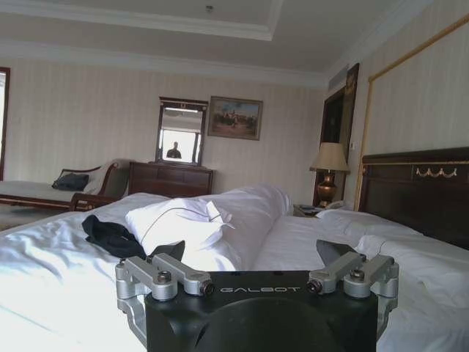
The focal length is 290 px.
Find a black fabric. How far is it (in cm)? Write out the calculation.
Location: (70, 181)
Endpoints: (54, 181), (87, 182)
Size in the image = √((87 − 54)² + (182 − 181)²) = 33 px
Actual size ≈ 42.5 cm
Depth = focal length × actual size ÷ size in the image = 290 × 42.5 ÷ 33 = 373.5 cm
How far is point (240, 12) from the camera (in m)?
3.104
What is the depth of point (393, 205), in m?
2.179
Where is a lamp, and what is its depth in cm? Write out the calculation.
Location: (331, 158)
Endpoints: (322, 143), (335, 192)
Size in the image = √((335 − 322)² + (192 − 143)²) = 51 px
Actual size ≈ 55.1 cm
Depth = focal length × actual size ÷ size in the image = 290 × 55.1 ÷ 51 = 313.3 cm
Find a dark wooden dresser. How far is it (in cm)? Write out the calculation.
Location: (173, 181)
Endpoints: (129, 177), (212, 184)
Size in the image = √((212 − 129)² + (184 − 177)²) = 83 px
Actual size ≈ 114.7 cm
Depth = focal length × actual size ÷ size in the image = 290 × 114.7 ÷ 83 = 400.8 cm
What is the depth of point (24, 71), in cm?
438.1
